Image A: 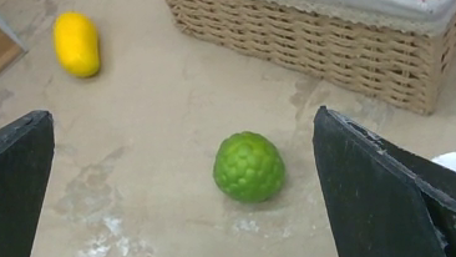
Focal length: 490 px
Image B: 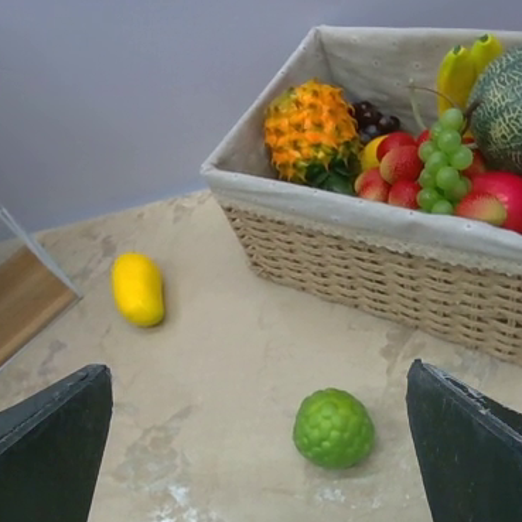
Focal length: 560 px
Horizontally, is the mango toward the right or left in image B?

left

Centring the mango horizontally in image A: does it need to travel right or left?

right

